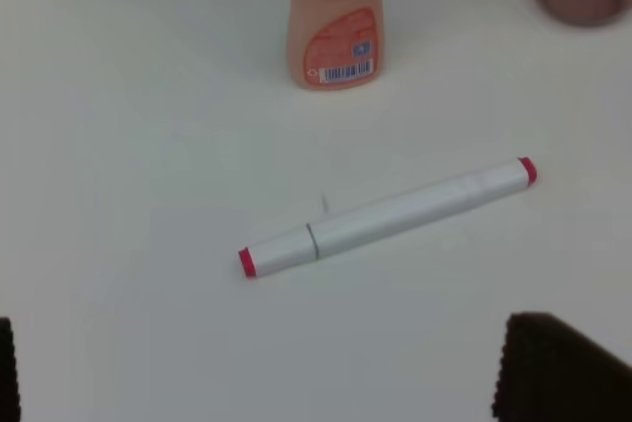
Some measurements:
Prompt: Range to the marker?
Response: About 14.9 inches.

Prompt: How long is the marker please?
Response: About 6.1 inches.

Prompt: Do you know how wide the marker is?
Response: About 0.7 inches.

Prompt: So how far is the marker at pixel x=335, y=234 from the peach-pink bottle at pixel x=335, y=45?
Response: About 4.1 inches.

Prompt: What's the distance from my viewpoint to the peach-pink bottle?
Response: About 16.4 inches.

